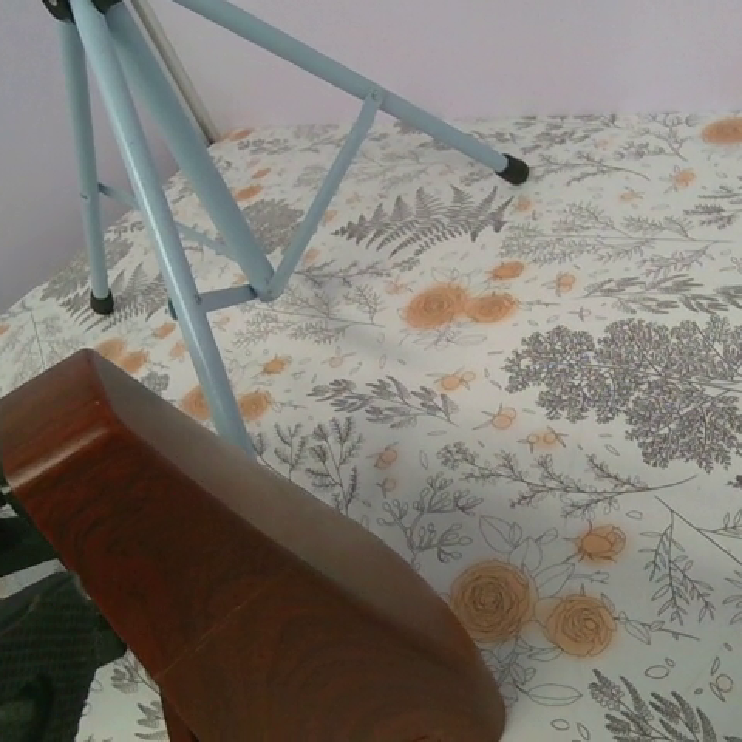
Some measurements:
Input: Would it be correct to say the thin metal rod located at column 95, row 34 sits farther from the lens than the brown wooden metronome located at column 294, row 637?
Output: yes
Input: From the camera's view, which way should the brown wooden metronome located at column 294, row 637 not be slid if it is meant to get closer to the thin metal rod located at column 95, row 34 sideways: right or left?
Output: right
Input: Suppose the image is rotated so its left edge becomes the top edge. Would the brown wooden metronome located at column 294, row 637 be below or above the thin metal rod located at column 95, row 34?
Output: below
Input: When handing tools across in bottom-to-top image order, which of the brown wooden metronome located at column 294, row 637 or the thin metal rod located at column 95, row 34 passes over first?
Output: the brown wooden metronome
